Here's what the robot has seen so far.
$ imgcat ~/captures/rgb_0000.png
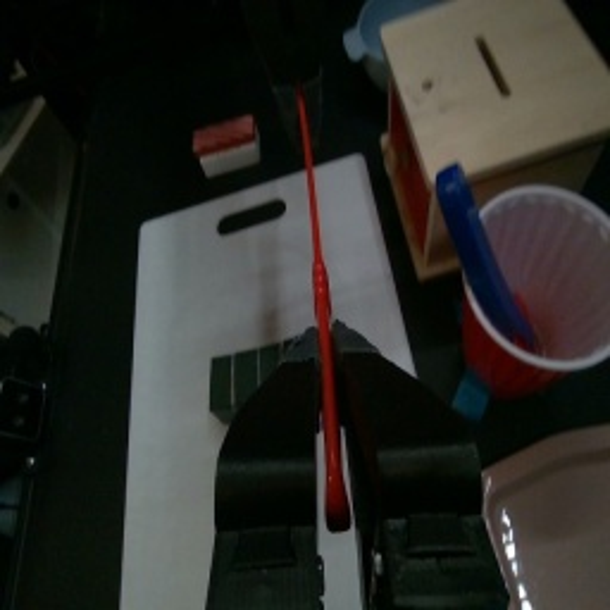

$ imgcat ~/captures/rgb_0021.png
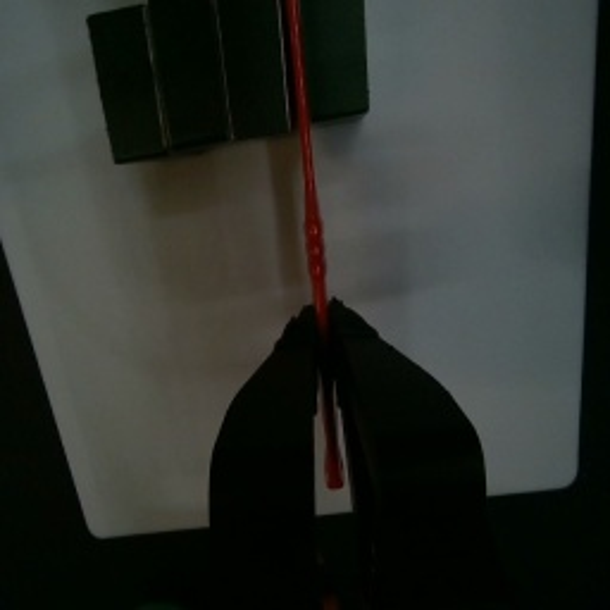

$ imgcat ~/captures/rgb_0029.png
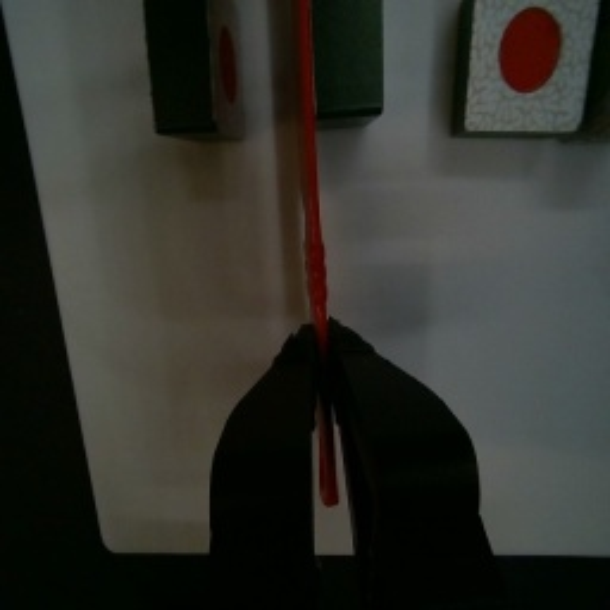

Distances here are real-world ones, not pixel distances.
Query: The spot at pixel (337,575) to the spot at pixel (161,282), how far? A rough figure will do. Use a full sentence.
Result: The 3D distance between the spot at pixel (337,575) and the spot at pixel (161,282) comes to 144 millimeters.
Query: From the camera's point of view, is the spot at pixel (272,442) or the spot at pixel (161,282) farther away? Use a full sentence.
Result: Between the spot at pixel (161,282) and the spot at pixel (272,442), the greater distance from the camera belongs to the spot at pixel (161,282).
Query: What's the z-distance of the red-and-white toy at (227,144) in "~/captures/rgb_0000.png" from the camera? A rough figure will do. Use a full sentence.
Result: The depth of the red-and-white toy at (227,144) in "~/captures/rgb_0000.png" is 447 millimeters.
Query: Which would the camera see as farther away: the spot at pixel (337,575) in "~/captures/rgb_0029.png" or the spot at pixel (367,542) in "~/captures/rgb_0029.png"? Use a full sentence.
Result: Between the spot at pixel (337,575) in "~/captures/rgb_0029.png" and the spot at pixel (367,542) in "~/captures/rgb_0029.png", the one lying at greater depth is the spot at pixel (337,575) in "~/captures/rgb_0029.png".
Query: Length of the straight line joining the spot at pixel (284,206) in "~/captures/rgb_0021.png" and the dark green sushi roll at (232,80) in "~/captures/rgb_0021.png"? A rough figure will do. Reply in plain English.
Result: Straight-line distance, the spot at pixel (284,206) in "~/captures/rgb_0021.png" to the dark green sushi roll at (232,80) in "~/captures/rgb_0021.png": 61 millimeters.
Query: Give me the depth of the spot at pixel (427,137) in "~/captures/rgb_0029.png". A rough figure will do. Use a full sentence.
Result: The image puts the spot at pixel (427,137) in "~/captures/rgb_0029.png" at a depth of 147 millimeters.
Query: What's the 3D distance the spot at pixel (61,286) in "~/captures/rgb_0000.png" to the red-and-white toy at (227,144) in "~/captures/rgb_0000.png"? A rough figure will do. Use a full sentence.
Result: Measured point to point, the spot at pixel (61,286) in "~/captures/rgb_0000.png" and the red-and-white toy at (227,144) in "~/captures/rgb_0000.png" are 237 millimeters apart.
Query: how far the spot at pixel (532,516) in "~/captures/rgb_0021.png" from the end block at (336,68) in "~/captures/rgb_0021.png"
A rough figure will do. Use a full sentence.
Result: The distance separating the spot at pixel (532,516) in "~/captures/rgb_0021.png" and the end block at (336,68) in "~/captures/rgb_0021.png" is roughly 202 millimeters.
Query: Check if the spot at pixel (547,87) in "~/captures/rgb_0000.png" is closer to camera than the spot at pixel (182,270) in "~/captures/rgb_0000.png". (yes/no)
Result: yes
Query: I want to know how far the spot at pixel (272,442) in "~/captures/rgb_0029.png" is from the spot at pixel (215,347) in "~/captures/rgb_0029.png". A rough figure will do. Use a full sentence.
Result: A straight line from the spot at pixel (272,442) in "~/captures/rgb_0029.png" to the spot at pixel (215,347) in "~/captures/rgb_0029.png" would be 102 millimeters long.
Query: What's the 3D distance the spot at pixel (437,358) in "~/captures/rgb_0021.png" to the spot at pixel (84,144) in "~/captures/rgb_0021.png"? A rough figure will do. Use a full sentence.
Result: As the crow flies, the spot at pixel (437,358) in "~/captures/rgb_0021.png" to the spot at pixel (84,144) in "~/captures/rgb_0021.png" is 184 millimeters.
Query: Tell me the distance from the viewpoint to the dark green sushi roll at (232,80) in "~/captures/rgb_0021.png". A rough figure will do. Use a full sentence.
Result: The dark green sushi roll at (232,80) in "~/captures/rgb_0021.png" sits 114 millimeters from the camera.
